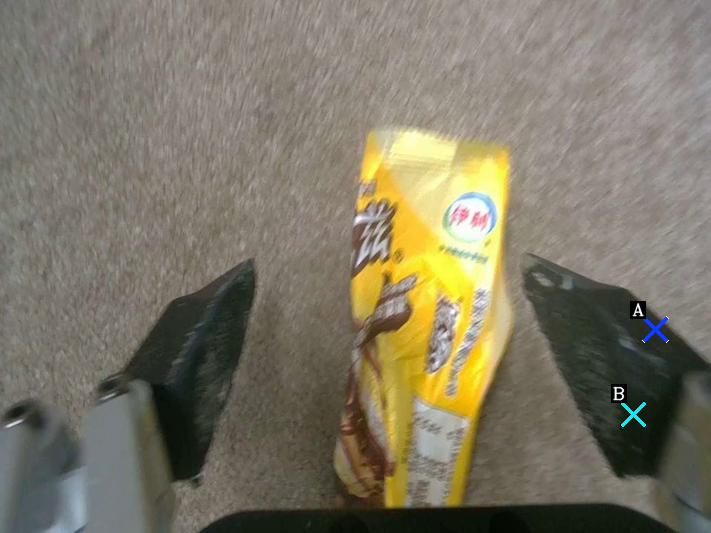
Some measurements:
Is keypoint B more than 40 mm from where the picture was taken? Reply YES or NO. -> YES
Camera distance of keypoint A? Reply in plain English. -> I'd estimate 83 mm.
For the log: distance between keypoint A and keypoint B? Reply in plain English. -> Somewhere around 16 mm.
